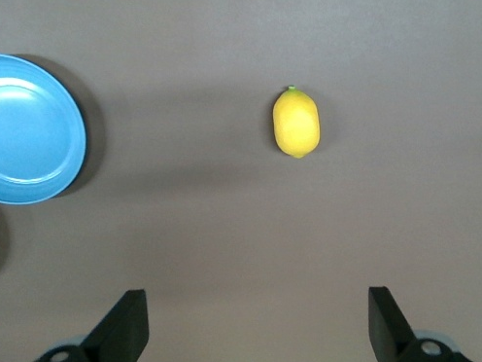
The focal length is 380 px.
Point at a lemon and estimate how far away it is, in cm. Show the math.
Pixel: (295, 115)
Edges: (296, 88), (296, 157)
Size in the image = 157 - 88 = 69 px
Real size: about 8.8 cm
Depth = focal length * real size / size in the image = 380 * 8.8 / 69 = 48.5 cm
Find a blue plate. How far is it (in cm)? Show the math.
Pixel: (27, 129)
Edges: (28, 61), (28, 202)
Size in the image = 202 - 61 = 141 px
Real size: about 18.8 cm
Depth = focal length * real size / size in the image = 380 * 18.8 / 141 = 50.7 cm
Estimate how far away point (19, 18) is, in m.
0.468
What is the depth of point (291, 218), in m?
0.557
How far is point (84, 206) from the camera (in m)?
0.537
